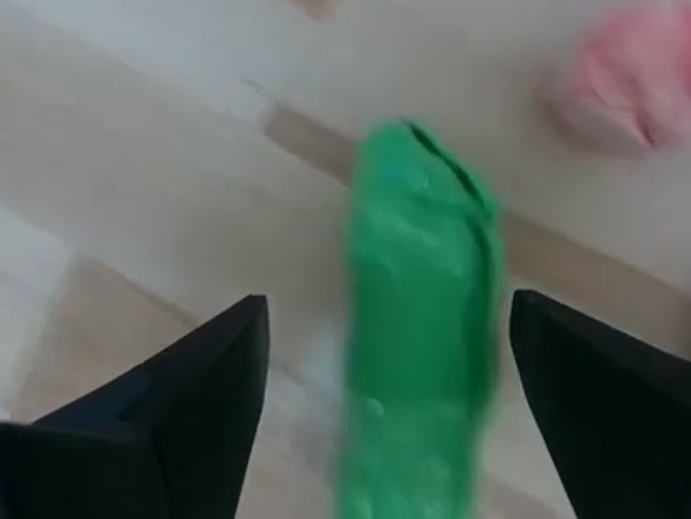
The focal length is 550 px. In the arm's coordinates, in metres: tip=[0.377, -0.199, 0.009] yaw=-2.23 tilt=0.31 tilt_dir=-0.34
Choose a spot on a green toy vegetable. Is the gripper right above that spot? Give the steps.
Green toy vegetable: at (420, 309)
Spot straight below the gripper: (387, 317)
Gap right in the image ≈ 0.006 m
Gap up in the image ≈ 0.006 m
Image right, in the arm's axes = (cos(yaw), sin(yaw)) = (cos(-2.23), sin(-2.23)) = (-0.612, -0.790)
Image up, in the arm's axes = (-sin(yaw), cos(yaw)) = (0.790, -0.612)
Move = gap right × image right + gap up × image up = 0.006 × (-0.612, -0.790) + 0.006 × (0.790, -0.612) = (0.001, -0.008) m
Target = tip + move = (0.377, -0.199) + (0.001, -0.008) = (0.378, -0.207) m
Distance to move = √(0.001² + (-0.008)²) = 0.008 m
Lined up (within 0.02 m)? 0.008 < 0.02, so yes
